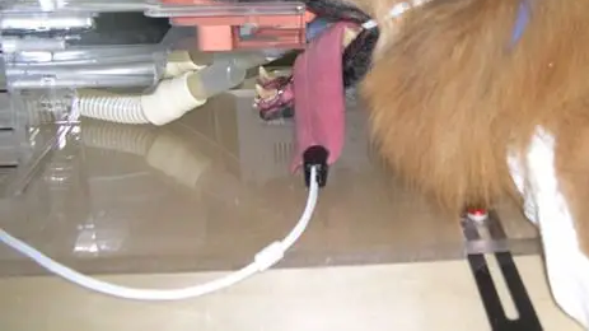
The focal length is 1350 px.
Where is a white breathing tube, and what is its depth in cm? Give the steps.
Position in the image: (166, 93)
Endpoints: (80, 115), (248, 66)
Apparent size = sqrt((248 - 80)^2 + (115 - 66)^2) = 175 px
True size ≈ 20.9 cm
Distance from the camera = focal length * true size / apparent size = 1350 * 20.9 / 175 = 161.2 cm
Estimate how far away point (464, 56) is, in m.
1.35
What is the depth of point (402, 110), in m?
1.42
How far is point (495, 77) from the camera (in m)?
1.34
